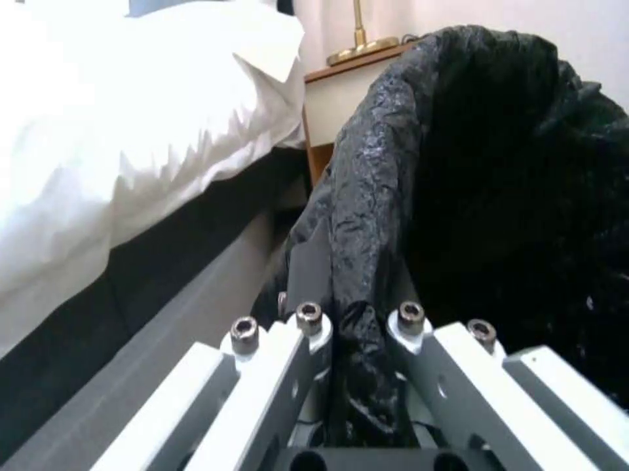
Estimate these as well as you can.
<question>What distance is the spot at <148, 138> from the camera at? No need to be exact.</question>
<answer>approx. 45 cm</answer>
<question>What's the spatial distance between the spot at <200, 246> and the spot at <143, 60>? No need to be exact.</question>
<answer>approx. 27 cm</answer>
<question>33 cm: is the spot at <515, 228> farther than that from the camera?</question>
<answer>no</answer>
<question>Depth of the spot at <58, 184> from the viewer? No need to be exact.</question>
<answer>approx. 33 cm</answer>
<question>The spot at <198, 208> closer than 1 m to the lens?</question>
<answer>yes</answer>
